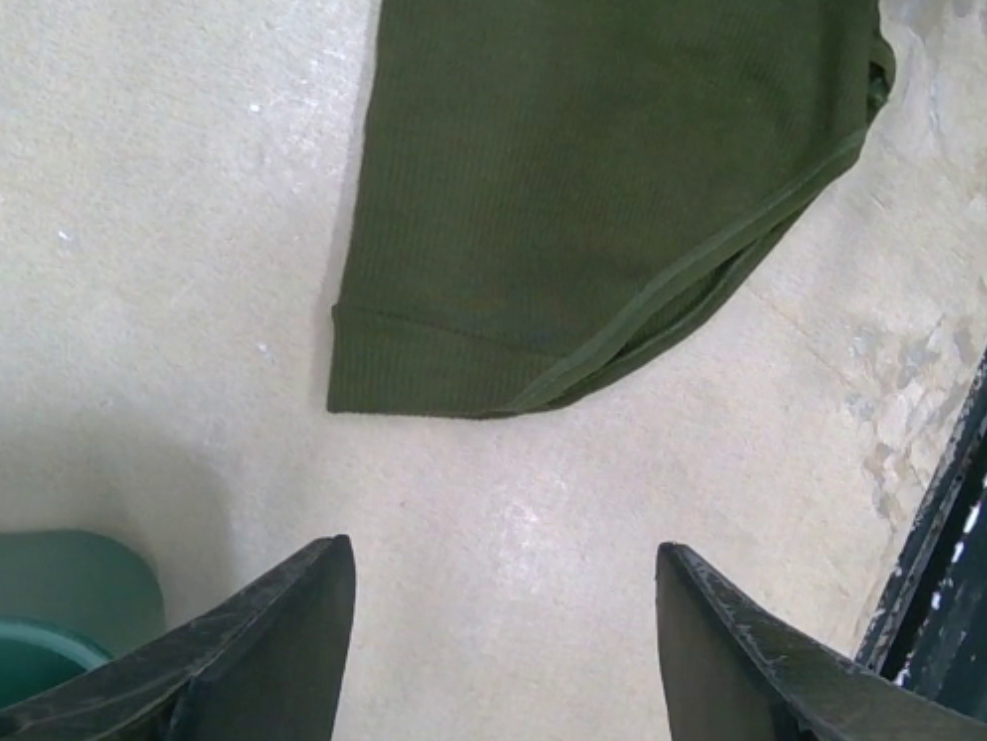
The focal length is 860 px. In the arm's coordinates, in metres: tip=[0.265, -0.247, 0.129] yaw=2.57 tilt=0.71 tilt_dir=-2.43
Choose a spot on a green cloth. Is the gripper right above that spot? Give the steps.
Green cloth: at (630, 88)
Spot straight below the gripper: (425, 434)
Gap right in the picture ≈ 0.061 m
Gap up in the picture ≈ 0.103 m
Picture right, in the arm's axes = (cos(yaw), sin(yaw)) = (cos(2.57), sin(2.57)) = (-0.841, 0.541)
Picture up, in the arm's axes = (-sin(yaw), cos(yaw)) = (-0.541, -0.841)
Move = gap right × picture right + gap up × picture up = 0.061 × (-0.841, 0.541) + 0.103 × (-0.541, -0.841) = (-0.107, -0.054) m
Goal = tip + move = (0.265, -0.247) + (-0.107, -0.054) = (0.158, -0.301) m
Distance to move = √((-0.107)² + (-0.054)²) = 0.120 m
Lined up (within 0.02 m)? 0.120 ≥ 0.02, so no
